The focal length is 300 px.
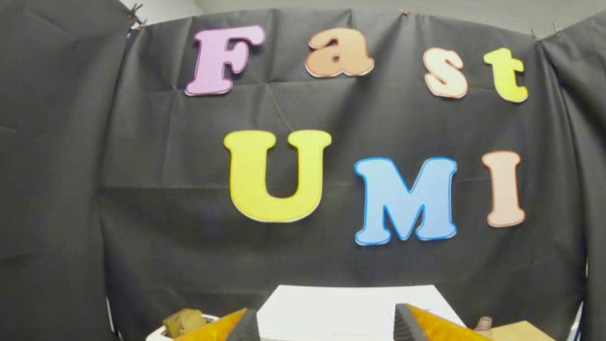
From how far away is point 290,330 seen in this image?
1.611 feet

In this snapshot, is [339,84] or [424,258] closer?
[424,258]

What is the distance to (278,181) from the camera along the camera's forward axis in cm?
94.2

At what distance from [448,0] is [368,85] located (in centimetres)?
176.9

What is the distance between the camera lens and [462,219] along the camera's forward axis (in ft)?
2.95

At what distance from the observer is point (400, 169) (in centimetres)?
93.7

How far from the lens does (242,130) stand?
0.98 metres

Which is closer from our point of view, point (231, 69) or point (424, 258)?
point (424, 258)

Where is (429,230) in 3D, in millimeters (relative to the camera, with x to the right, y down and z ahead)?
(422, 229, 893)

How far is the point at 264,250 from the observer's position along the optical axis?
0.89 m

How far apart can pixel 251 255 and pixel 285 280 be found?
14.1cm

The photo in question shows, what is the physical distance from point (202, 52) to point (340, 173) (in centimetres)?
78.3

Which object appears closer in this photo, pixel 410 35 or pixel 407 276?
pixel 407 276

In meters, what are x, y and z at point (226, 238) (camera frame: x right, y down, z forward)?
(-0.247, 0.244, 0.892)

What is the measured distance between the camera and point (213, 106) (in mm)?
1000

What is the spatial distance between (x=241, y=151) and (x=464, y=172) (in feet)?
2.55

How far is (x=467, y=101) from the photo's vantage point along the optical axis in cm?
98.2

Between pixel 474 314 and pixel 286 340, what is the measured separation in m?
0.79

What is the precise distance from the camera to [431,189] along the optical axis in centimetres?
91.5

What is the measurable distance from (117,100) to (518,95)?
1672 mm

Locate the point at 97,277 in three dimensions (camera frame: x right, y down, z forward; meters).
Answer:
(-0.725, 0.407, 0.763)
